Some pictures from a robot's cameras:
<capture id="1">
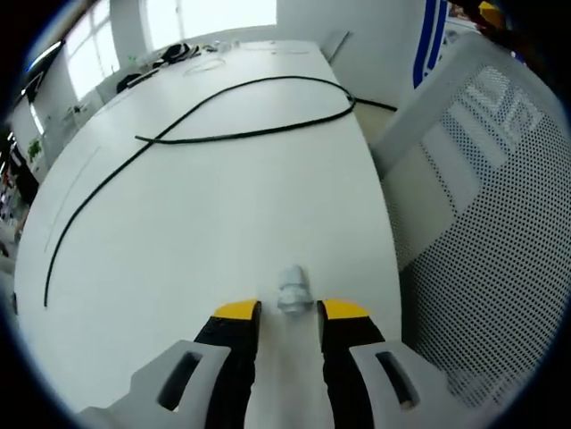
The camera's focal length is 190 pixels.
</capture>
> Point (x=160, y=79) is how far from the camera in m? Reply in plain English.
Measured from the camera, point (x=160, y=79) is 0.536 m away.
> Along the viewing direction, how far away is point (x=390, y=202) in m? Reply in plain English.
The z-distance from the camera to point (x=390, y=202) is 0.190 m.
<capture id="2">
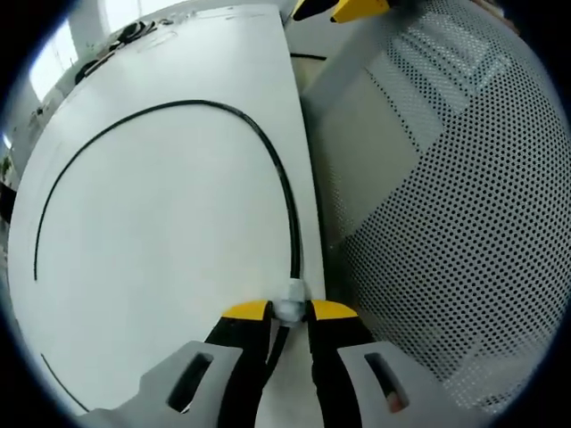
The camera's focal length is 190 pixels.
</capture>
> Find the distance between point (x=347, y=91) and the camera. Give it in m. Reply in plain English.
Measured from the camera, point (x=347, y=91) is 0.156 m away.
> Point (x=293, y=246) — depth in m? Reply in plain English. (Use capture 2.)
From the look of it, point (x=293, y=246) is 0.134 m from the camera.
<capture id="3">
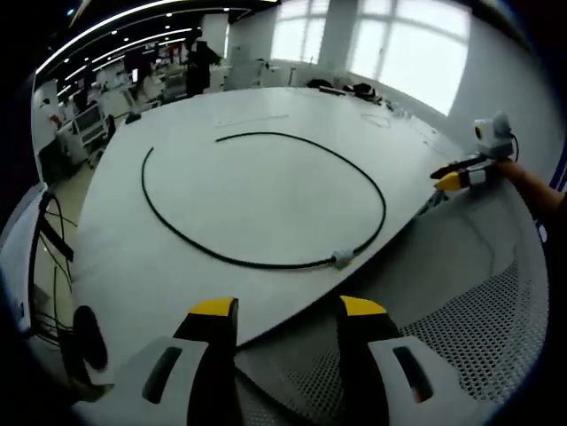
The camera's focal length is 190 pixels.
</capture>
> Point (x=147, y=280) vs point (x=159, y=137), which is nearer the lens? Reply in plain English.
Comparing point (x=147, y=280) with point (x=159, y=137), the nearer to the camera is point (x=147, y=280).
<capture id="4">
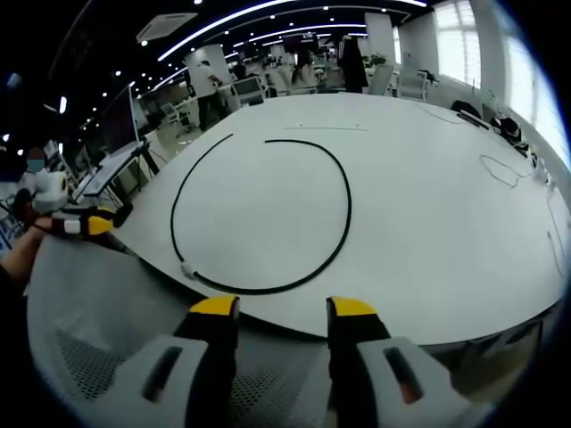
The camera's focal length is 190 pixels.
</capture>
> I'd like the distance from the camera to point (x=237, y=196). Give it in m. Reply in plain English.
The camera is separated from point (x=237, y=196) by 0.391 m.
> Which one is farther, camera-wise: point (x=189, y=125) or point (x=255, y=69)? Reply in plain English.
Ranking point (x=189, y=125) and point (x=255, y=69) by depth, the farther comes out as point (x=189, y=125).
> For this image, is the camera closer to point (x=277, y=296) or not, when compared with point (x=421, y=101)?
Yes.
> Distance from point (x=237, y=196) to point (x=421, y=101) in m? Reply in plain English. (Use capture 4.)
The direct distance between point (x=421, y=101) and point (x=237, y=196) works out to 3.257 m.
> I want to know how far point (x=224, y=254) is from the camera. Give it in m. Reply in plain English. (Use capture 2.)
The camera sees point (x=224, y=254) at a depth of 0.129 m.
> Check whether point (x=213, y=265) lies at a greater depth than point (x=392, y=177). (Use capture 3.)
No.
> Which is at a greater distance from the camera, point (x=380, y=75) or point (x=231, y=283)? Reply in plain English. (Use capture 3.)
Measured from the camera, the farther of point (x=380, y=75) and point (x=231, y=283) is point (x=380, y=75).
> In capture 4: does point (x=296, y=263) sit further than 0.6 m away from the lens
No.
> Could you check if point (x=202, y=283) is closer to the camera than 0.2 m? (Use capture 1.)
Yes.
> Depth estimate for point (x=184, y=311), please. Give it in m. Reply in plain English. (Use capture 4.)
The camera sees point (x=184, y=311) at a depth of 0.231 m.
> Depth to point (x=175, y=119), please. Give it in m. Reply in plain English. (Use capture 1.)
The z-distance from the camera to point (x=175, y=119) is 0.269 m.
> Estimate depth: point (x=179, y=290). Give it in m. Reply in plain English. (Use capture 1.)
The distance between the lens and point (x=179, y=290) is 0.126 m.
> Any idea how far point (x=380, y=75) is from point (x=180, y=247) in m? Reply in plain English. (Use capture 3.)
A straight line from point (x=380, y=75) to point (x=180, y=247) would be 2.861 m long.
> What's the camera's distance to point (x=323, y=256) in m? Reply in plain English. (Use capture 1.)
Point (x=323, y=256) appears at a camera distance of 0.145 m.
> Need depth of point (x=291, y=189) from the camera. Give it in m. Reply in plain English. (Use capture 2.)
Relative to the camera, point (x=291, y=189) sits at a depth of 0.153 m.
